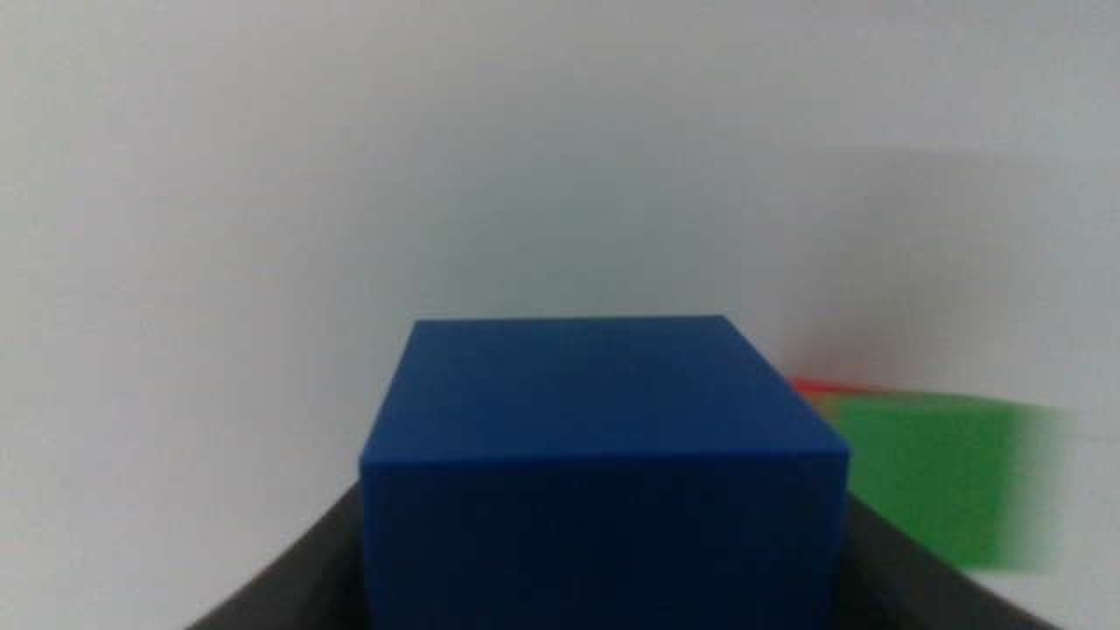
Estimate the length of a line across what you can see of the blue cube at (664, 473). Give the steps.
True size ≈ 5.7 cm
Edges: (361, 473), (846, 473)
Size in the image = 846 - 361 = 485 px
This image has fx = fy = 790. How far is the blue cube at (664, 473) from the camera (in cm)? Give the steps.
Distance from the camera = focal length * true size / size in the image = 790 * 5.7 / 485 = 9.3 cm
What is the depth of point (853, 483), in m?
0.236
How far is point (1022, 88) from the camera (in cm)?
34.2
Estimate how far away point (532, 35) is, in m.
0.314
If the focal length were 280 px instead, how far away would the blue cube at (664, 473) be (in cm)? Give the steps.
Distance from the camera = focal length * true size / size in the image = 280 * 5.7 / 485 = 3.3 cm
